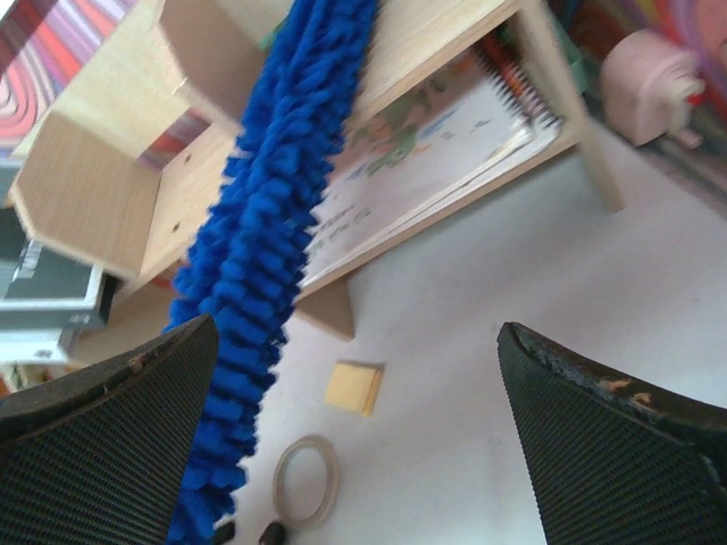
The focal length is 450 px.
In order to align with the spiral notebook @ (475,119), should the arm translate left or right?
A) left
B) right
B
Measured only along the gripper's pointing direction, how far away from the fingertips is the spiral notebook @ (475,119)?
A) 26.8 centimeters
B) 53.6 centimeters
A
